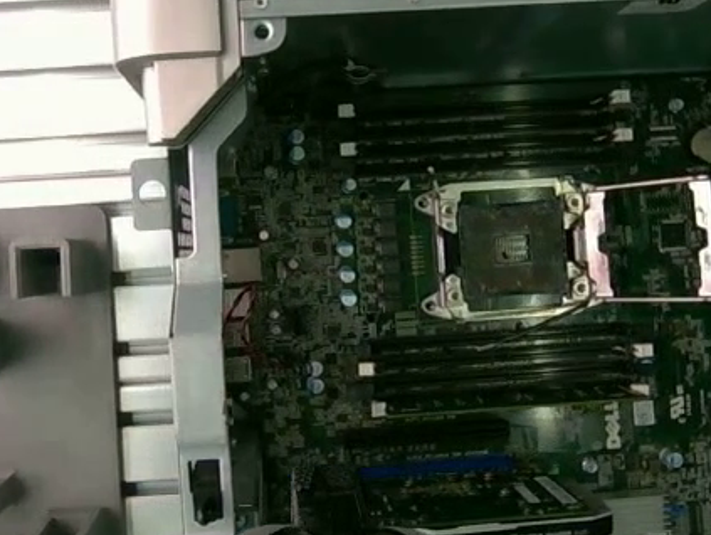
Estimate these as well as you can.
is the surface at (294, 229) further away than 600 millimeters from cam
Answer:
Nope.
How distant is the surface at (294, 229) from the surface at (493, 507)?
Answer:
Approx. 166 millimeters.
How far does the camera sit from the surface at (437, 502)?
Answer:
Approx. 325 millimeters.
What is the distance between the camera and the surface at (686, 497)?
Answer:
Approx. 392 millimeters.
